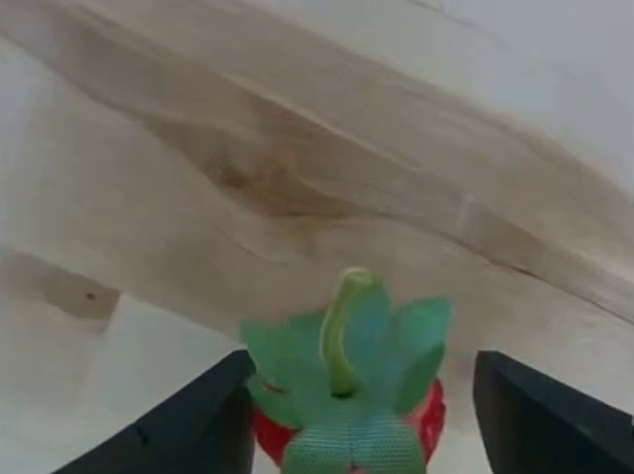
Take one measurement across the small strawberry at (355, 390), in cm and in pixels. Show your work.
Real span ≈ 2.9 cm
Edges: (256, 405), (436, 378)
Span in pixels = √((436 - 256)² + (405 - 378)²) = 182 px
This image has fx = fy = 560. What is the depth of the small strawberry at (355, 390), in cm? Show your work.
Depth = focal length · real span / span in pixels = 560 · 2.9 / 182 = 8.9 cm
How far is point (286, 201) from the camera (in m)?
0.100
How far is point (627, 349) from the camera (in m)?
0.113
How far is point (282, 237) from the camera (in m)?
0.103
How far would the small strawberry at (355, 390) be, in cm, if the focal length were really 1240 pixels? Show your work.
Depth = focal length · real span / span in pixels = 1240 · 2.9 / 182 = 19.8 cm
